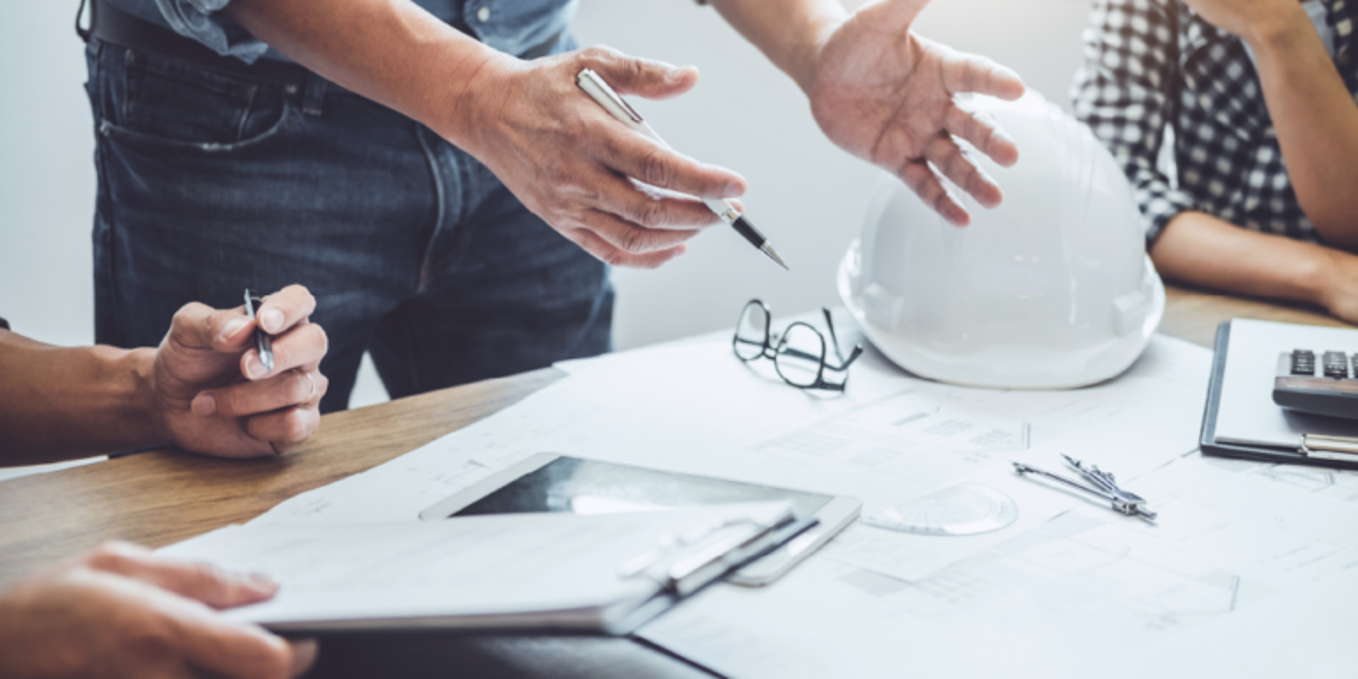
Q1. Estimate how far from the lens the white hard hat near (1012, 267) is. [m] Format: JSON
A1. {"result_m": 0.814}

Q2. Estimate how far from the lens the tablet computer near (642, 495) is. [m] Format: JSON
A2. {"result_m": 0.627}

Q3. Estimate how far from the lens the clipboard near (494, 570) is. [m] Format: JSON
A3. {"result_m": 0.486}

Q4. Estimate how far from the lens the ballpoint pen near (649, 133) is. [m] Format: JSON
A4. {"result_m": 0.662}

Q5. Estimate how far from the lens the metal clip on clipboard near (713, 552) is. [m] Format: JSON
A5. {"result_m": 0.505}

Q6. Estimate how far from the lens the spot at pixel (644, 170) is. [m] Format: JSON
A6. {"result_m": 0.632}

